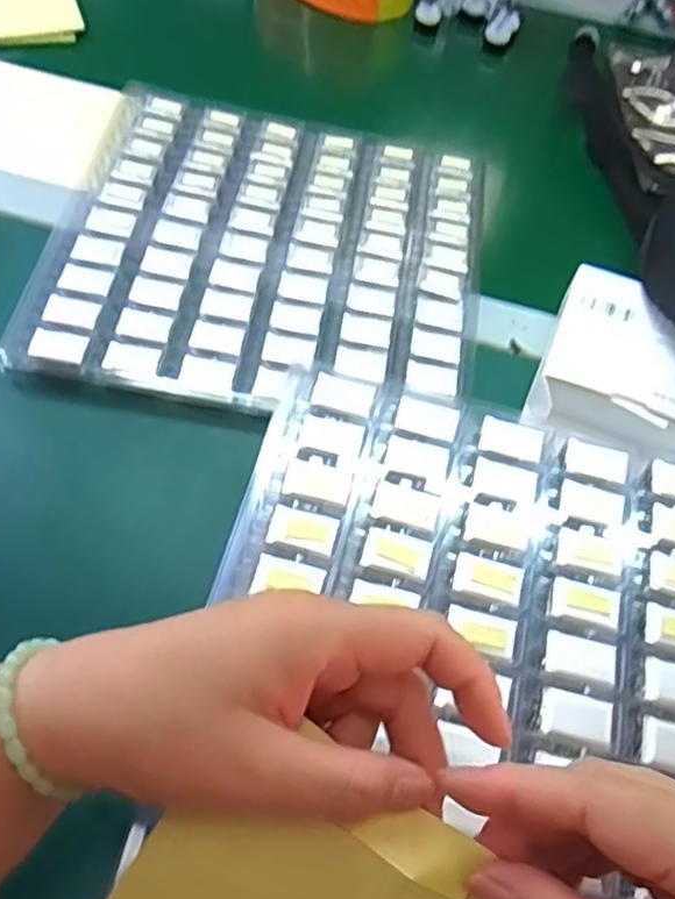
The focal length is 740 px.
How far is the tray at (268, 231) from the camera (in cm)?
48.5
